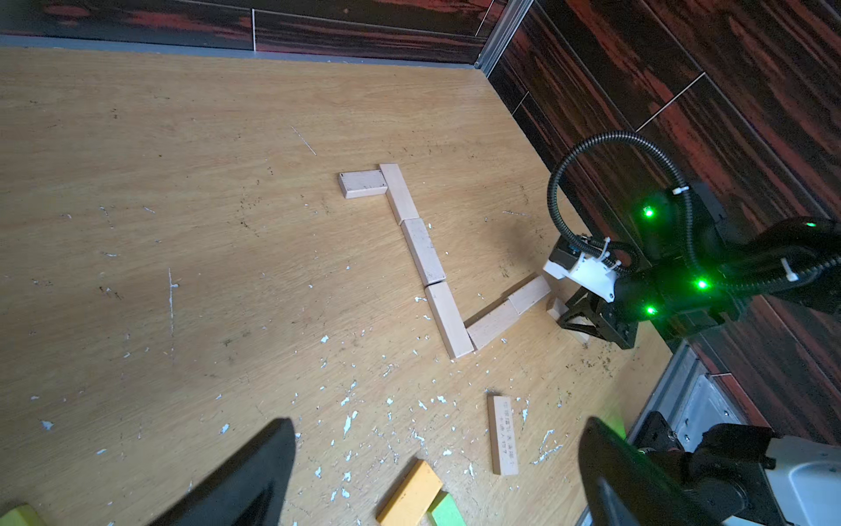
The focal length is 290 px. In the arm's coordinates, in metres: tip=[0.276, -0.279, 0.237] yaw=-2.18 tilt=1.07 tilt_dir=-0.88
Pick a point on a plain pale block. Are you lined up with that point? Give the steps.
Plain pale block: pixel (442, 303)
Spot straight below the gripper: (324, 447)
Offset right in the picture ≈ 0.116 m
Offset up in the picture ≈ 0.148 m
Picture right, in the arm's axes = (cos(yaw), sin(yaw)) = (cos(-2.18), sin(-2.18)) = (-0.572, -0.820)
Picture up, in the arm's axes = (-sin(yaw), cos(yaw)) = (0.820, -0.572)
Move = offset right × picture right + offset up × picture up = 0.116 × (-0.572, -0.820) + 0.148 × (0.820, -0.572) = (0.055, -0.180) m
Target = tip + move = (0.276, -0.279) + (0.055, -0.180) = (0.331, -0.459) m
Length of the move = √(0.055² + (-0.180)²) = 0.188 m
Lined up (within 0.02 m)? 0.188 ≥ 0.02, so no
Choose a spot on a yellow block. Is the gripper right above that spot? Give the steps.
Yellow block: pixel (413, 497)
Spot straight below the gripper: (324, 447)
Offset right in the picture ≈ 0.083 m
Offset up in the picture ≈ -0.037 m
Picture right, in the arm's axes = (cos(yaw), sin(yaw)) = (cos(-2.18), sin(-2.18)) = (-0.572, -0.820)
Picture up, in the arm's axes = (-sin(yaw), cos(yaw)) = (0.820, -0.572)
Move = offset right × picture right + offset up × picture up = 0.083 × (-0.572, -0.820) + (-0.037) × (0.820, -0.572) = (-0.078, -0.047) m
Target = tip + move = (0.276, -0.279) + (-0.078, -0.047) = (0.198, -0.326) m
Length of the move = √((-0.078)² + (-0.047)²) = 0.091 m
Lined up (within 0.02 m)? 0.091 ≥ 0.02, so no
